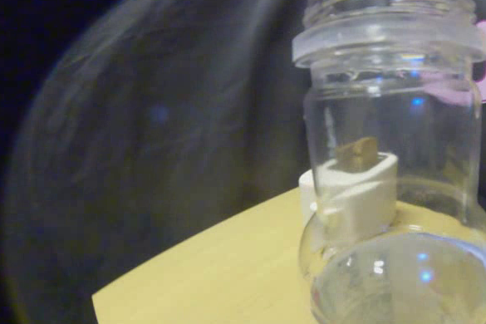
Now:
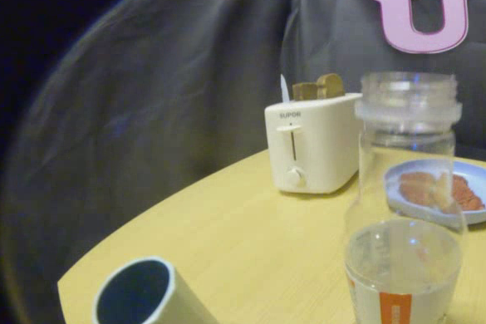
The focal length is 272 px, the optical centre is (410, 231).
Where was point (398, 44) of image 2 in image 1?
[439, 91]
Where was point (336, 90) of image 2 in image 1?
[371, 157]
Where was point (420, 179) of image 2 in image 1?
moved
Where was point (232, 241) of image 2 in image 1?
[267, 301]
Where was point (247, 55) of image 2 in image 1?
[287, 82]
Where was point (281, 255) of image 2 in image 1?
out of view
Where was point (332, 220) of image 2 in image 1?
hidden
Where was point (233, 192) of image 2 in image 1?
[268, 239]
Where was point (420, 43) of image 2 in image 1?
[461, 93]
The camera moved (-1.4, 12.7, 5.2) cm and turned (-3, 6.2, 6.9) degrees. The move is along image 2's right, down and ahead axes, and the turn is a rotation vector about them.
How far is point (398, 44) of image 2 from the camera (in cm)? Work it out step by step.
Same point in image 1: (439, 91)
Lens distortion: too large to triangulate
Depth ≈ 62.4 cm
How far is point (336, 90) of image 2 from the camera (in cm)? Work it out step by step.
Same point in image 1: (371, 157)
Lens distortion: too large to triangulate
Depth ≈ 41.4 cm
